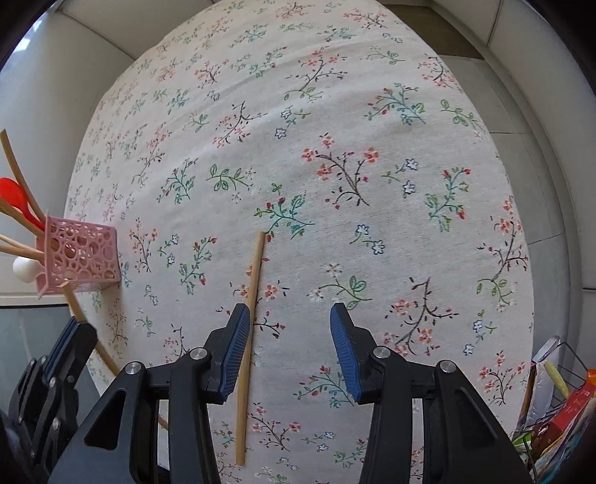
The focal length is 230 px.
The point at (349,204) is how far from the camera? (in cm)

14.9 cm.

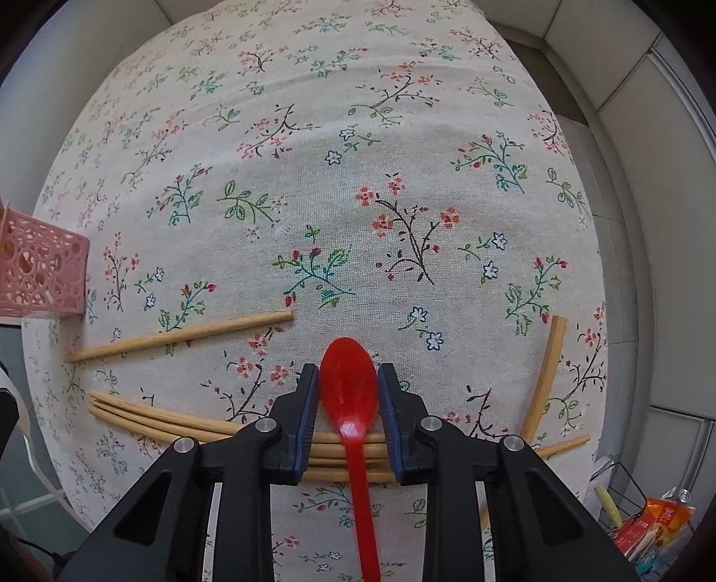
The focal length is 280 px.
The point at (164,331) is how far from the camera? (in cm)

14.3 cm.

